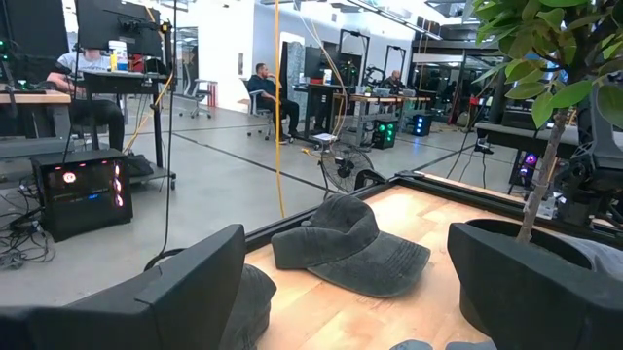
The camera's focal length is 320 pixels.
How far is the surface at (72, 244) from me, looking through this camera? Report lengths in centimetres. 181.6
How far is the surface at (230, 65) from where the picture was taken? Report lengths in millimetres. 5513
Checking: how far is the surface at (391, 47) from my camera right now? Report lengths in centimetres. 536.1
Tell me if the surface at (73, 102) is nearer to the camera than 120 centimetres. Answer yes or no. No
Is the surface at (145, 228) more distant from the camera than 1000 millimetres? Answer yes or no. Yes
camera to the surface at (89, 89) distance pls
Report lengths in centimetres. 201.3
